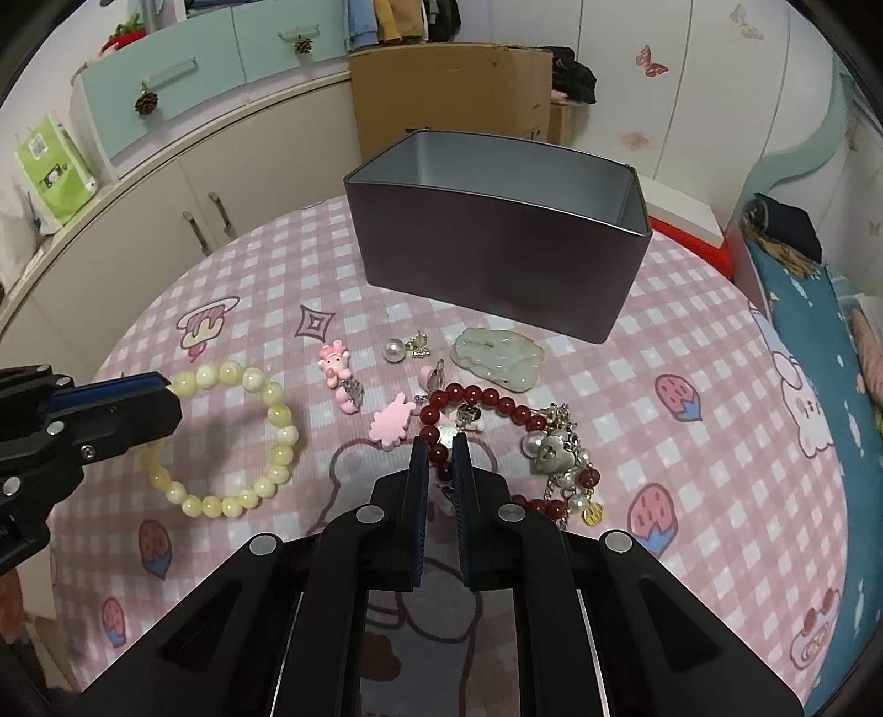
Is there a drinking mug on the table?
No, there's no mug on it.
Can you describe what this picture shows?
A black gripper reaches over a round table with a pink checked cloth, where beaded bracelets, small charms and a carved pale-green piece lie in front of an open dark grey box.
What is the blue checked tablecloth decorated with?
The cloth is pink and white, with cartoon pictures such as strawberries.
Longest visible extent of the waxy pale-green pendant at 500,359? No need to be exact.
about 4 cm
